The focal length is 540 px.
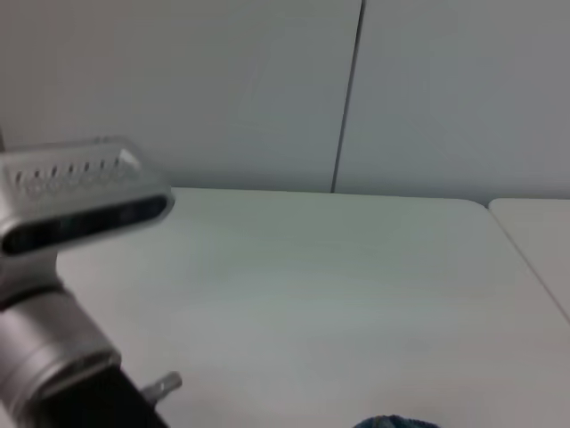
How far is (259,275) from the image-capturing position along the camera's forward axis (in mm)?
514

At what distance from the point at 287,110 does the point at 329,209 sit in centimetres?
12.3

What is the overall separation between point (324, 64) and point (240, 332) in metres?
0.291

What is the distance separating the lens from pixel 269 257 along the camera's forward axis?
0.540 meters

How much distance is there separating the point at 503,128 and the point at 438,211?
12.3cm

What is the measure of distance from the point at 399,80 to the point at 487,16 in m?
0.105

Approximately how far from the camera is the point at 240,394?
0.403 meters

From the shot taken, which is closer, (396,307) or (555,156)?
(396,307)

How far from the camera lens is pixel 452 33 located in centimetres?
56.1

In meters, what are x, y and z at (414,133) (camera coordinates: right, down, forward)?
(0.143, -0.096, 0.628)

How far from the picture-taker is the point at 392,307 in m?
0.494

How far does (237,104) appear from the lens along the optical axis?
23.16 inches

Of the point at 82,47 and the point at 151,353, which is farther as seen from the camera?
the point at 82,47

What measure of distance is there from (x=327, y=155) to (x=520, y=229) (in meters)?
0.235

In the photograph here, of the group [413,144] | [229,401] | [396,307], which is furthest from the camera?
[413,144]

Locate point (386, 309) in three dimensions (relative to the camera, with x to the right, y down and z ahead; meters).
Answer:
(0.087, 0.085, 0.491)

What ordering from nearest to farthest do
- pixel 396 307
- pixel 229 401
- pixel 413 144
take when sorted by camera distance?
pixel 229 401
pixel 396 307
pixel 413 144

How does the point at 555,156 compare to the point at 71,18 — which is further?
the point at 555,156

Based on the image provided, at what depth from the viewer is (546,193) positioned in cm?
69.9

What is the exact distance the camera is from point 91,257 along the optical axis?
1.695ft

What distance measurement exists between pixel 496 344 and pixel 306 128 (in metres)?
0.300

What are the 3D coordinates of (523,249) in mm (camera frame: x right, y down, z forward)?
(250, 35, 586)

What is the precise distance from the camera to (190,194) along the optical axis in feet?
2.028
